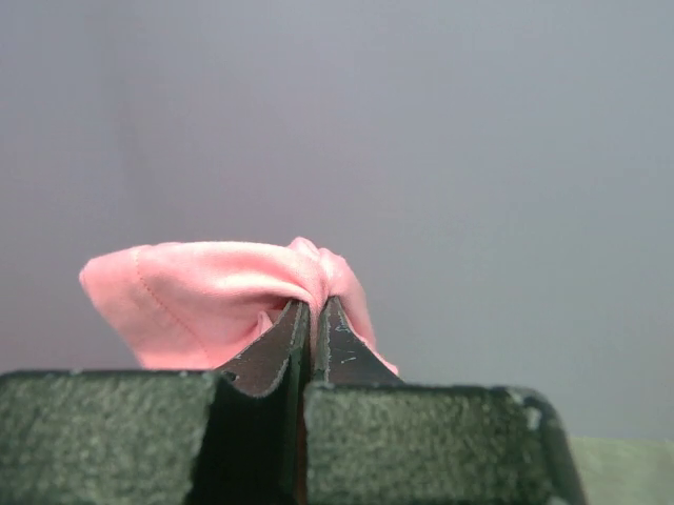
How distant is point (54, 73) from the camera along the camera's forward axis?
41.4 centimetres

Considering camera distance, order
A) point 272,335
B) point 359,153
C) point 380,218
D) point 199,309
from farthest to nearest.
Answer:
point 380,218 → point 359,153 → point 199,309 → point 272,335

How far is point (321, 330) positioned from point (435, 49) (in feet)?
1.18

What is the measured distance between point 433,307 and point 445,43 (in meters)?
0.31

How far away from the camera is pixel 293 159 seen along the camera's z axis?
437mm

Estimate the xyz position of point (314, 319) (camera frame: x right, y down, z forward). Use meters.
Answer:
(-0.006, 0.019, 0.119)

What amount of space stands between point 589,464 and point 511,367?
0.25 m

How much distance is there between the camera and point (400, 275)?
506 mm

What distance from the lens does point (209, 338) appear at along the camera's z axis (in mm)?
153

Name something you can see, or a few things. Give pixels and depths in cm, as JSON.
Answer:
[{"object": "pink shirt", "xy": [189, 295], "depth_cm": 14.6}]

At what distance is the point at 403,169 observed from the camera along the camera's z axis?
0.44 metres

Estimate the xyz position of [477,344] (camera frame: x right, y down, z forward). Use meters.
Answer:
(0.200, 0.126, 0.579)

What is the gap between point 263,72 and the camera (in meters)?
0.40

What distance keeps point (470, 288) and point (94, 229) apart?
1.535 ft

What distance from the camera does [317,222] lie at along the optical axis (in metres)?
0.47

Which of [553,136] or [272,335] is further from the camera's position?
[553,136]

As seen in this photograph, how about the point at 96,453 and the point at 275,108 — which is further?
the point at 275,108

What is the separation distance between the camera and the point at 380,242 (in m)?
0.48
